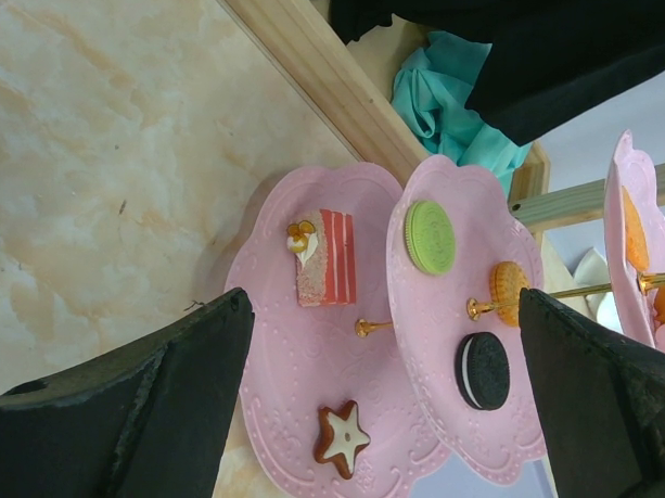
**How far is the green round at x=429, y=227 in front of your fingers, counting only the gripper's forward direction?**
3.9 inches.

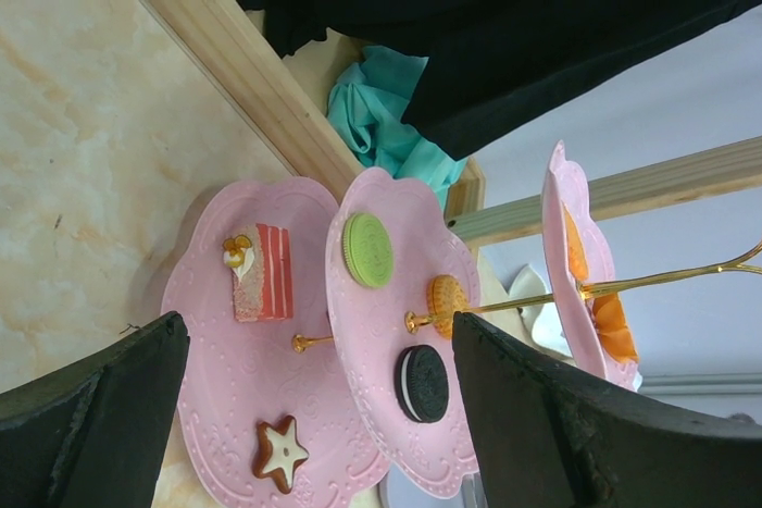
**How far is the green round at x=366, y=249 in front of your fingers, counting only the gripper's forward direction?**
3.8 inches.

